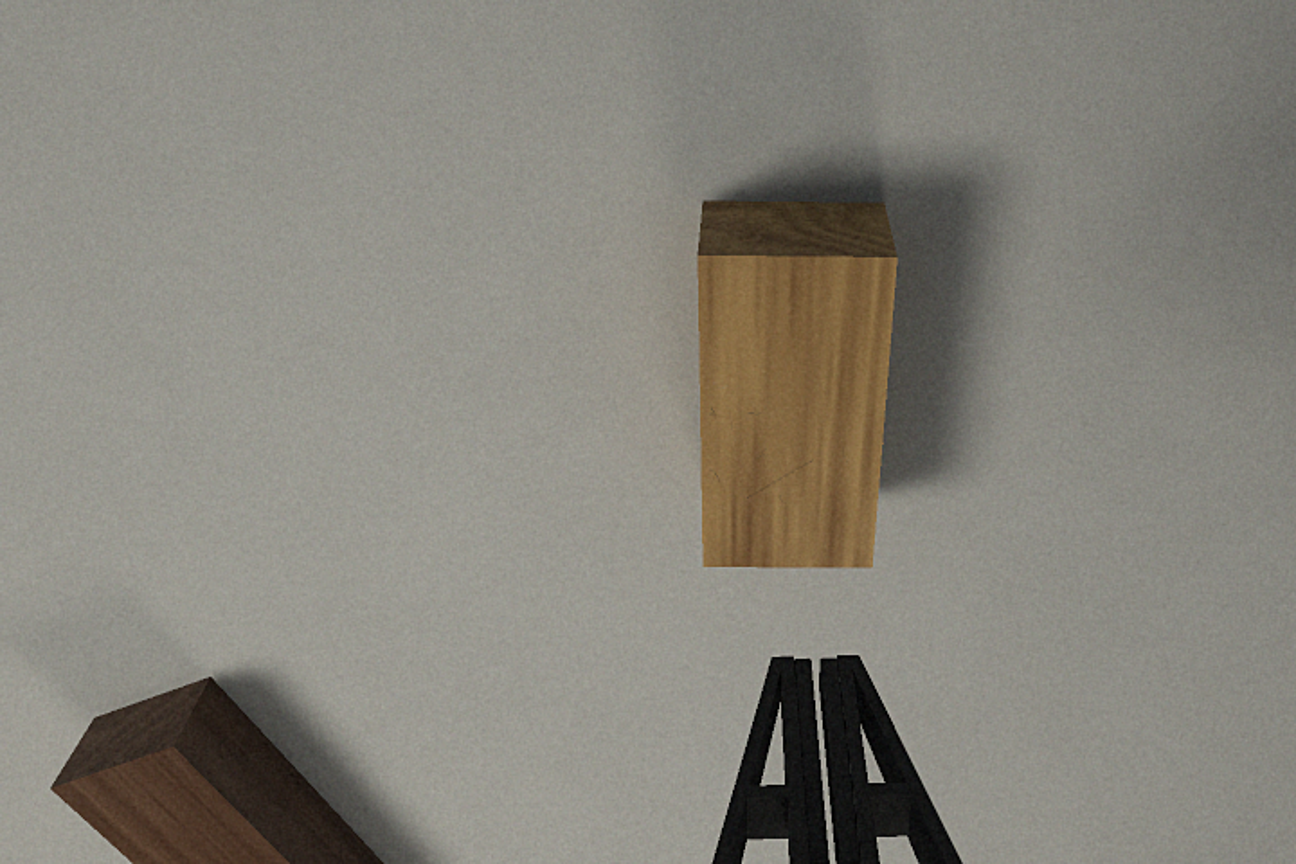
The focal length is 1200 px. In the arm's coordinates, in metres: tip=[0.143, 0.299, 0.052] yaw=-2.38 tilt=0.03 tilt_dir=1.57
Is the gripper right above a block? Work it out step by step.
Block: pixel (792, 380)
Where the gripper would land: (800, 432)
Error right in the picture ≈ -0.002 m
Error up in the picture ≈ 0.010 m
Picture right, in the arm's axes = (cos(yaw), sin(yaw)) = (cos(-2.38), sin(-2.38)) = (-0.724, -0.690)
Picture up, in the arm's axes = (-sin(yaw), cos(yaw)) = (0.690, -0.724)
Move = error right × picture right + error up × picture up = -0.002 × (-0.724, -0.690) + 0.010 × (0.690, -0.724) = (0.008, -0.006) m
Goal = tip + move = (0.143, 0.299) + (0.008, -0.006) = (0.151, 0.293) m
Length of the move = √(0.008² + (-0.006)²) = 0.010 m
Lined up (within 0.02 m)? 0.010 < 0.02, so yes
